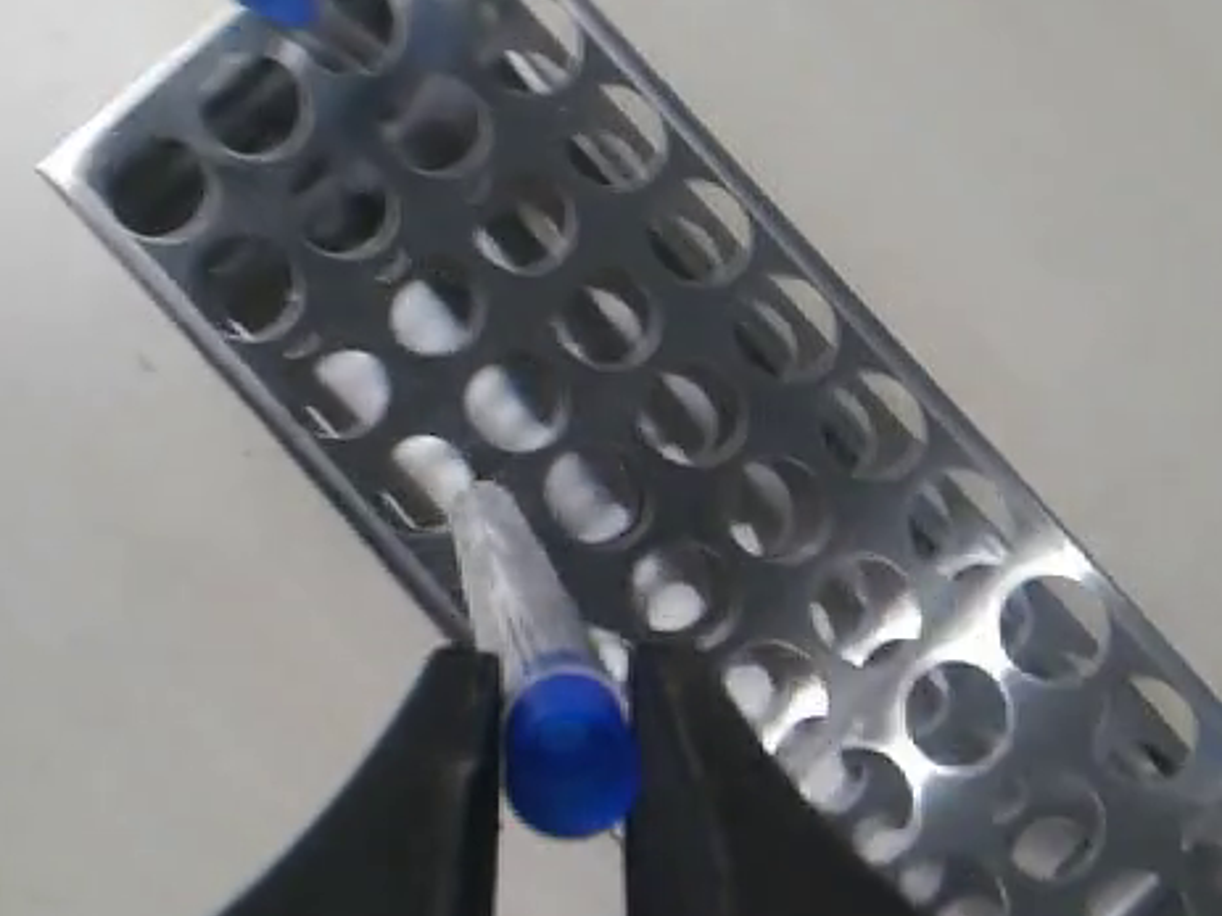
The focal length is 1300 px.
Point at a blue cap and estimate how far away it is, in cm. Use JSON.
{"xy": [568, 751], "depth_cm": 11.5}
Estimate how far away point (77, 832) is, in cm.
33.5
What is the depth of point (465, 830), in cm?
8.6
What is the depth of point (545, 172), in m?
0.27
